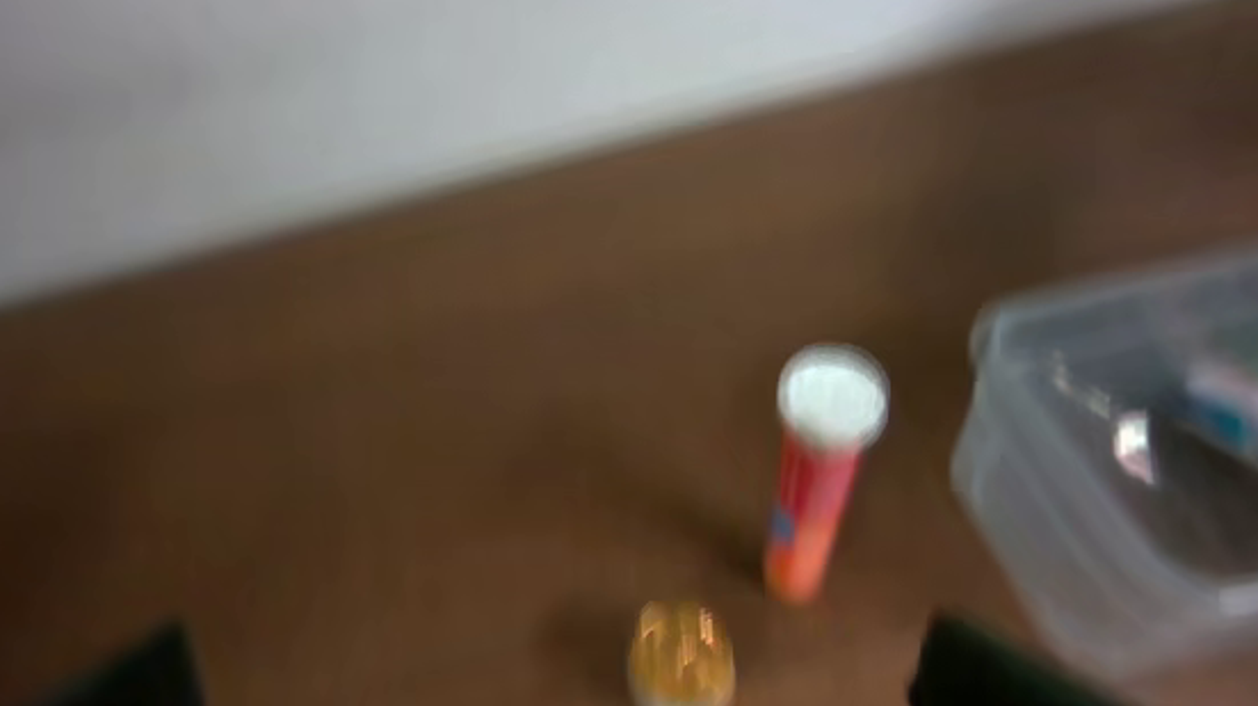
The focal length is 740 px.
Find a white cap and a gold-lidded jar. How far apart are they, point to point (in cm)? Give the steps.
White cap: pixel (832, 378), depth ~ 26.0 cm
Gold-lidded jar: pixel (681, 656), depth ~ 28.8 cm
Difference across the image ~ 11.8 cm
Depth difference = 28.8 - 26.0 = 2.8 cm
Total distance = sqrt(difference across the image**2 + depth difference**2) = sqrt(11.8**2 + 2.8**2) = 12.1 cm
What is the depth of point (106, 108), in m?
0.51
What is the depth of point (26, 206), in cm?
54.9
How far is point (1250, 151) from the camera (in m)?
0.49
